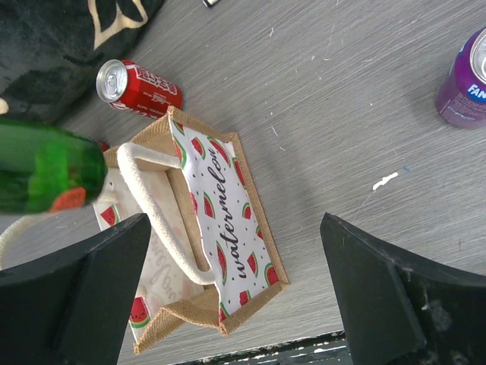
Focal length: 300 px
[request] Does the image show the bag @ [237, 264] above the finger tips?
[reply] No.
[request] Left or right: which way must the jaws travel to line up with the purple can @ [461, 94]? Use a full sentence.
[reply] To line up with the purple can @ [461, 94], the gripper must shift right.
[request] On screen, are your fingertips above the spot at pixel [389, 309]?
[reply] Yes.
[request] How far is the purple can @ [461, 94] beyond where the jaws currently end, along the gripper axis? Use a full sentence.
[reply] The fingertips would come level with the purple can @ [461, 94] after a forward move of 12.8 cm.
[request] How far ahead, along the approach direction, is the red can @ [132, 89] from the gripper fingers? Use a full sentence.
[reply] Ignoring sideways offset, the red can @ [132, 89] is ahead of the fingertips along the tool axis by 24.9 cm.
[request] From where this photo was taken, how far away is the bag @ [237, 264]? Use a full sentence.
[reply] The bag @ [237, 264] appears at a camera distance of 33.1 cm.
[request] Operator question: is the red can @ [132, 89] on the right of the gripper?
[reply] No.
